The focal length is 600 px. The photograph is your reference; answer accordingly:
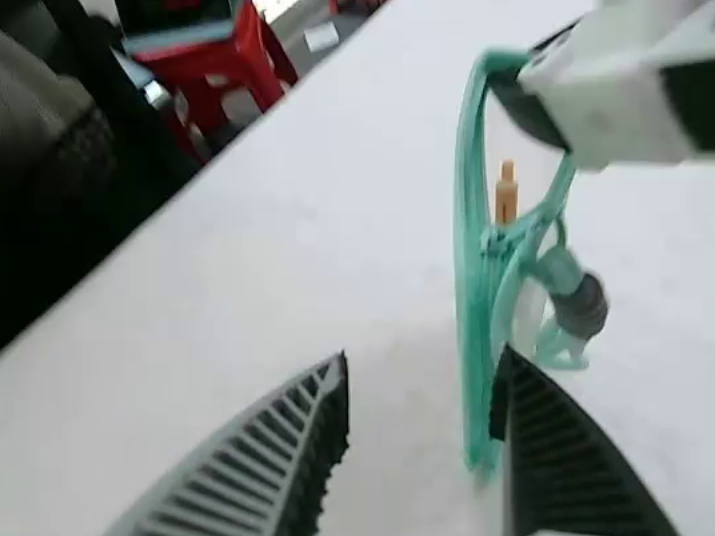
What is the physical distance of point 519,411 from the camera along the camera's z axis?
0.109m

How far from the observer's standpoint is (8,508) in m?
0.403

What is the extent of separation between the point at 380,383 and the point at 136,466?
165mm

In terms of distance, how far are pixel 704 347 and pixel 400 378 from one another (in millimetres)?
173

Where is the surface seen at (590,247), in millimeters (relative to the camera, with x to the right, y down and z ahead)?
(148, -13, 377)

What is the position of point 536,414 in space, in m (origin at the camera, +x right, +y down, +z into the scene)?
(0.032, 0.026, 0.108)

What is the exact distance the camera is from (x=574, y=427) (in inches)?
4.09

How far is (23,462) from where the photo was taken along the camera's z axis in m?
0.417

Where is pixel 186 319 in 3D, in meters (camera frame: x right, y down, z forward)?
(-0.123, 0.037, 0.438)

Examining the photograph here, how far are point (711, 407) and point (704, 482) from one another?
40 millimetres

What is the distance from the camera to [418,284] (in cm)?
39.8

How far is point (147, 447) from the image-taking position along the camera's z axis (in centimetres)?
39.6

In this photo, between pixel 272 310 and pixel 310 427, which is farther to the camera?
pixel 272 310

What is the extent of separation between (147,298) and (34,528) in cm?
16.4

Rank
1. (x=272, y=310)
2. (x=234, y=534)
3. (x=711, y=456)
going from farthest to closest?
(x=272, y=310), (x=711, y=456), (x=234, y=534)

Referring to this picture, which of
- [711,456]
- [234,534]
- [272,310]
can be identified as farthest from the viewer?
[272,310]

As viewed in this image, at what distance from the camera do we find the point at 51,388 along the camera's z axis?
441 millimetres

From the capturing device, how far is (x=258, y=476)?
9.7 centimetres

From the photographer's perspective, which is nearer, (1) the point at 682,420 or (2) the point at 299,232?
(1) the point at 682,420

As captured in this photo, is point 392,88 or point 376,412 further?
point 392,88

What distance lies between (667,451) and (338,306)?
0.211m

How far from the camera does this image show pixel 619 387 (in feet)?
1.086

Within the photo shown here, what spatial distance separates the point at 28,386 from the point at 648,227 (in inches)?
17.38
